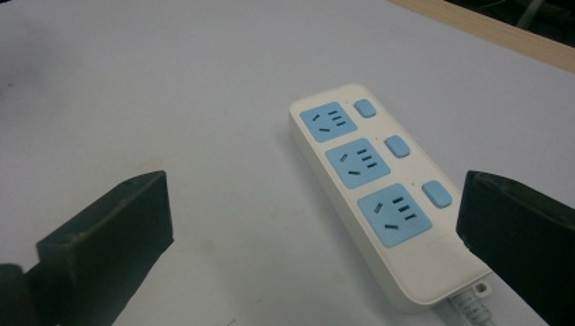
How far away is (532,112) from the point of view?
0.27 meters

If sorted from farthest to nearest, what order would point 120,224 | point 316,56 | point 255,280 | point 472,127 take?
point 316,56 > point 472,127 > point 255,280 > point 120,224

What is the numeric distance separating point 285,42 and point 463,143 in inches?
8.43

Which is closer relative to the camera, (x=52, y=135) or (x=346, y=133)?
(x=346, y=133)

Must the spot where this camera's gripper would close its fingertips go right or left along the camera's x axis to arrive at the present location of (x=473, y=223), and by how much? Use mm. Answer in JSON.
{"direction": "right", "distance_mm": 45}

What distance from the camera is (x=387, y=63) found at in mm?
313

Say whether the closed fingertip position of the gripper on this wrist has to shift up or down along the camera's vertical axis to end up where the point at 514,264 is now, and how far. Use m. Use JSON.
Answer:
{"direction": "down", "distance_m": 0.019}

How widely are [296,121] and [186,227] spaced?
111mm

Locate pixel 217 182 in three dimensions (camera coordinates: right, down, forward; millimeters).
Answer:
(-54, 16, 229)

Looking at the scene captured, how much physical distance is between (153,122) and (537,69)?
1.260 feet

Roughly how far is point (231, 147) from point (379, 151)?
0.392 ft

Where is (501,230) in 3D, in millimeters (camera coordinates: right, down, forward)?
(56, 18, 76)

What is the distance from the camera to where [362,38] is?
0.34 metres

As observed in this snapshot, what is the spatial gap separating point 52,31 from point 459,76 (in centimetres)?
47.9

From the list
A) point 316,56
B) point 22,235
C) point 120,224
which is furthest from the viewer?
point 316,56

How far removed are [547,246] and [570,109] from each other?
290 mm

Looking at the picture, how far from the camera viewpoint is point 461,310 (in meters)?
0.16

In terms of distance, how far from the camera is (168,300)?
180 millimetres

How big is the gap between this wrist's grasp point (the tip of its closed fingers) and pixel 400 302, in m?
0.10

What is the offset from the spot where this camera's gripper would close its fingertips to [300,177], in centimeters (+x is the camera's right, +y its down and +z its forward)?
(0.2, 0.5, 11.8)

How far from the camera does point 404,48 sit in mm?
328

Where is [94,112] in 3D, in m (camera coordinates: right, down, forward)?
(-0.183, -0.048, 0.279)

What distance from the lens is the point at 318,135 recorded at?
21.7 cm

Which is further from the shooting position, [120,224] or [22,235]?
[22,235]

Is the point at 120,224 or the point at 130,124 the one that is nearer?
the point at 120,224

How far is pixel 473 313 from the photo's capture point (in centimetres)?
15.8

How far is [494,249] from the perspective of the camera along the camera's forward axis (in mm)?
79
